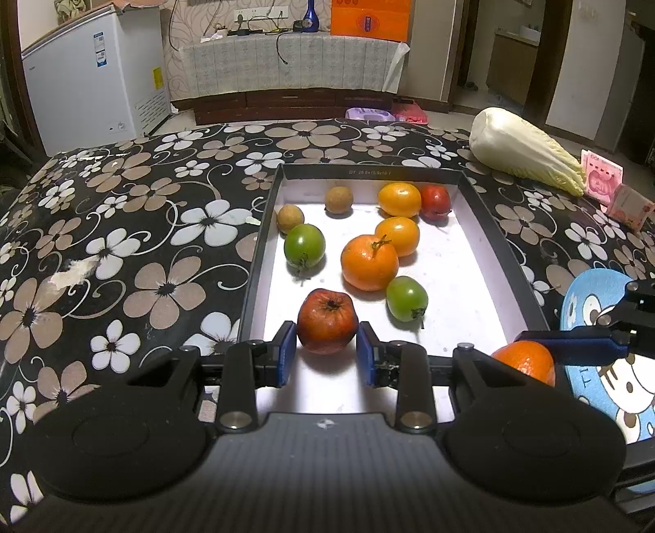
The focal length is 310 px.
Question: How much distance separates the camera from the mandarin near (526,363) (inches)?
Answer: 4.1

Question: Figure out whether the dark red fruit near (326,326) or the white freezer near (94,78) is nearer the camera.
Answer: dark red fruit

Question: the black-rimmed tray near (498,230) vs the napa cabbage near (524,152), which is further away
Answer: napa cabbage

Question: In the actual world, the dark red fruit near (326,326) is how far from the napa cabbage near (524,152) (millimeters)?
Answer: 355

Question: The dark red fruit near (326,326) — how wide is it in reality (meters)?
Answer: 0.031

